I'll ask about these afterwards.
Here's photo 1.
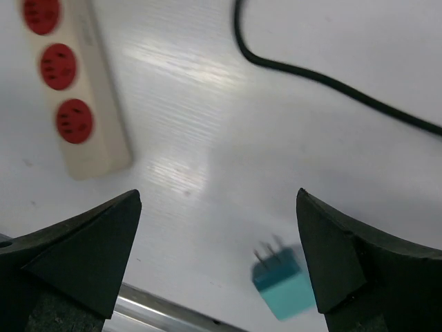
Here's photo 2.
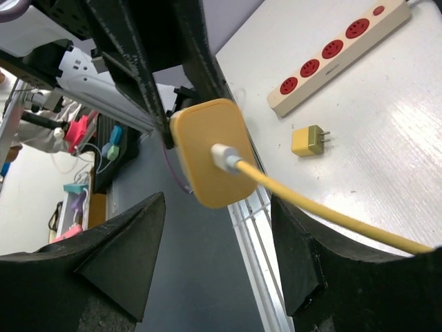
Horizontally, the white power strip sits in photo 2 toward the right.
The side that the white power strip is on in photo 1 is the left.
